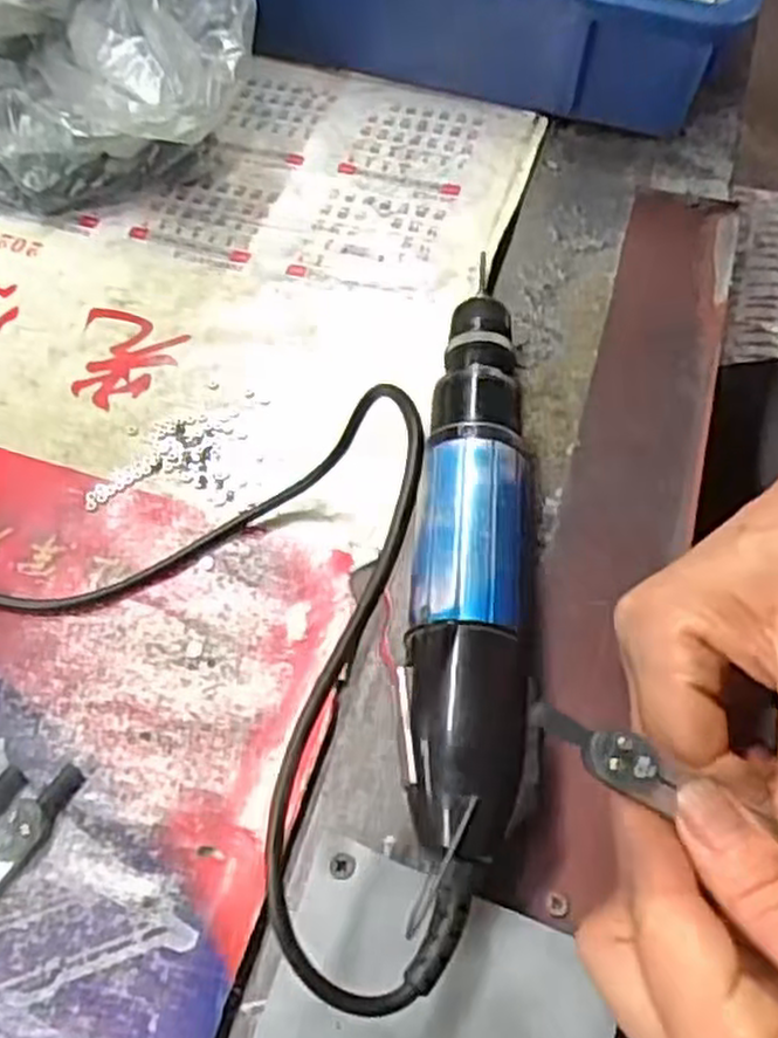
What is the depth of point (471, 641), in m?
0.29
